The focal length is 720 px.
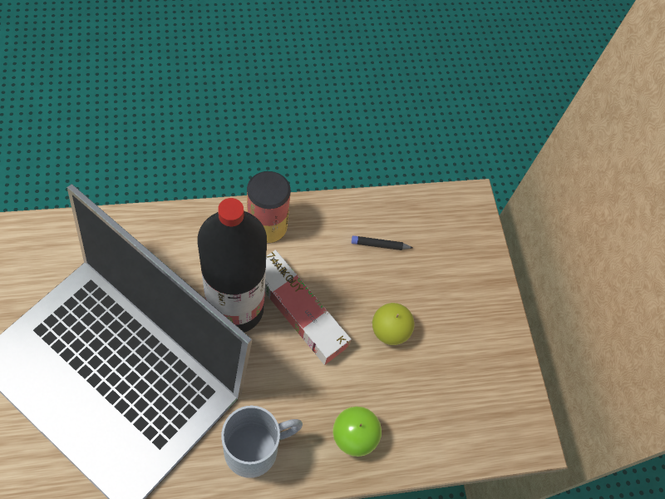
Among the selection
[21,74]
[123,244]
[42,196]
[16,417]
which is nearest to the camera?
[123,244]

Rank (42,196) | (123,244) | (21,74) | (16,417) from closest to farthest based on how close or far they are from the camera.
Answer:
(123,244)
(16,417)
(42,196)
(21,74)

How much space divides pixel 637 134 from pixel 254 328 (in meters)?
0.611

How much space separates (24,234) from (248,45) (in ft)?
4.612

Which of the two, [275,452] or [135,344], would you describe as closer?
[275,452]

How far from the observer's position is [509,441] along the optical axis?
3.540ft

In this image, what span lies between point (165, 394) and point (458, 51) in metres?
1.792

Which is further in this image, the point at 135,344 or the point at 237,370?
the point at 135,344

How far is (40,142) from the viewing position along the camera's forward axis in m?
2.134

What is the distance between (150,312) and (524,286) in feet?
2.269

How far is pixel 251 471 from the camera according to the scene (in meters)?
0.969

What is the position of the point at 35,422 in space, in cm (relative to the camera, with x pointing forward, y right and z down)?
(101.0, -41.4, 24.2)

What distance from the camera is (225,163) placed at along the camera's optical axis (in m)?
2.167

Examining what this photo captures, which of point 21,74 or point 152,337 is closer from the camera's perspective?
point 152,337

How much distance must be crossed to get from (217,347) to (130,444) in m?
0.195

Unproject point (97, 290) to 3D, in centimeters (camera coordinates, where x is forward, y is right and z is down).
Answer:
(110.4, -35.8, 6.3)

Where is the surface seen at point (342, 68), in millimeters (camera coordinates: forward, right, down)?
(2374, 34, -592)

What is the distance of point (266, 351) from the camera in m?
1.102

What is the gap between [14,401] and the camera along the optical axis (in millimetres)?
1020

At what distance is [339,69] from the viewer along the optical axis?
2371mm

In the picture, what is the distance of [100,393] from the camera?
40.79 inches

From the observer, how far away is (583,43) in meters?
2.533

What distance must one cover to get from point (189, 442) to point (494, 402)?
457 millimetres
